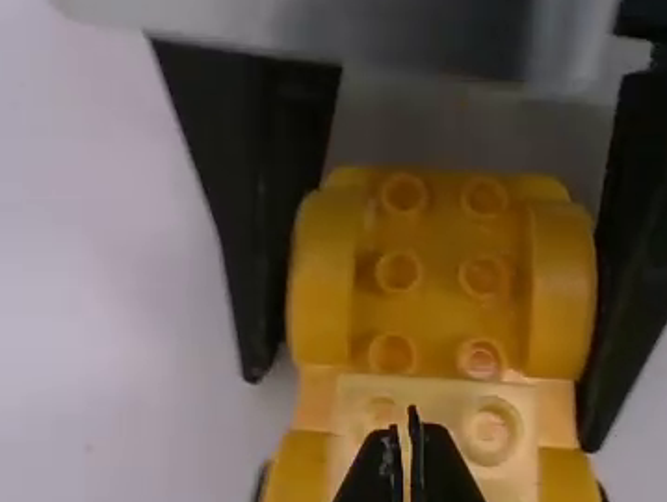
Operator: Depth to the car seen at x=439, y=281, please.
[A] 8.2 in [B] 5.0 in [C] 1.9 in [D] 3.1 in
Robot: B
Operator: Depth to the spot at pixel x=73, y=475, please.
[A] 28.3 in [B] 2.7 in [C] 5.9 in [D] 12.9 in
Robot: C
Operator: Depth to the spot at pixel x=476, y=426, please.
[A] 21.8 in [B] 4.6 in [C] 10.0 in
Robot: B
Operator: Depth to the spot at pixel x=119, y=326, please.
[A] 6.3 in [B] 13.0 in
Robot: A
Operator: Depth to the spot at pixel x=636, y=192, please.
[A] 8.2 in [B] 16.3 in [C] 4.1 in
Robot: C
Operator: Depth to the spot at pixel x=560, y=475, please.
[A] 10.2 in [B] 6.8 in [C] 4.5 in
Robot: C
